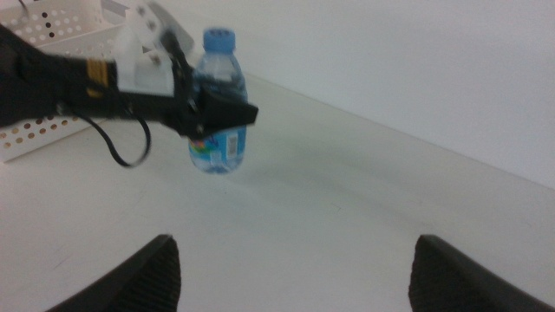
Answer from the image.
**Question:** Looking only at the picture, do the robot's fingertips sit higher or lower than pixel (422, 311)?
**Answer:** higher

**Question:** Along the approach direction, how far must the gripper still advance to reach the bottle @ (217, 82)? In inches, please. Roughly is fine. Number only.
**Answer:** 11

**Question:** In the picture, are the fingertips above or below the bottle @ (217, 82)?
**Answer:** below

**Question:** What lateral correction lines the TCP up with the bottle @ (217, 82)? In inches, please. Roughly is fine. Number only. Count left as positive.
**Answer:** +3

